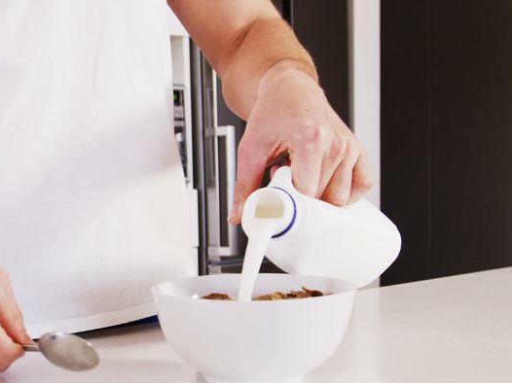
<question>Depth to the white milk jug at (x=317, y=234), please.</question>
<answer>Roughly 95.1 cm from the viewpoint.</answer>
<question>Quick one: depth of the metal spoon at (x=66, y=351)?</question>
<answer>It's about 82.4 cm away.</answer>
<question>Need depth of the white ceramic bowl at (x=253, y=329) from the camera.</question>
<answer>81.6 cm, roughly.</answer>
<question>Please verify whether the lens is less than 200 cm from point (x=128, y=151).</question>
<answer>yep</answer>
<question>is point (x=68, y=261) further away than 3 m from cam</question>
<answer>nope</answer>
